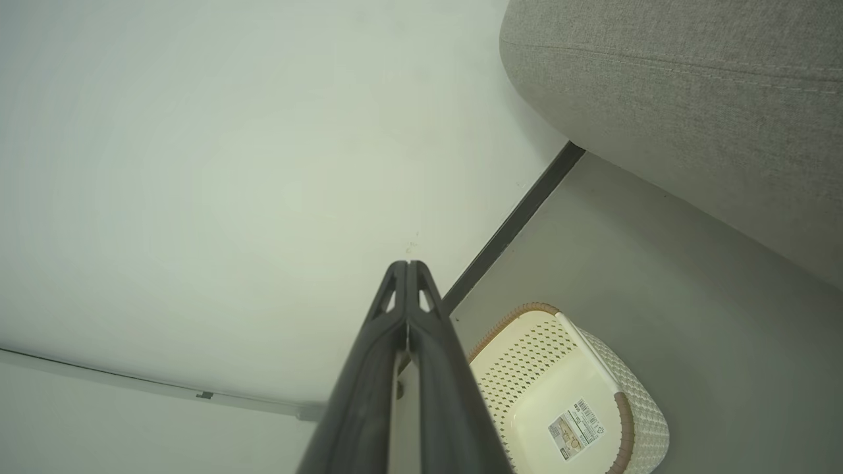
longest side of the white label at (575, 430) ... 8.0 centimeters.
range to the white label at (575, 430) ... 50.1 centimeters.
